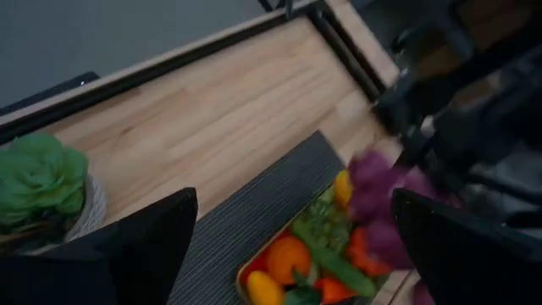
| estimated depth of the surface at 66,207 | 29 centimetres. |
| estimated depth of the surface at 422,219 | 9 centimetres. |
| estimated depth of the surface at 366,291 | 42 centimetres. |
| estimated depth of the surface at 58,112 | 44 centimetres. |
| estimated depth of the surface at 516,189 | 62 centimetres. |
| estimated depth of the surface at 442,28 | 212 centimetres. |
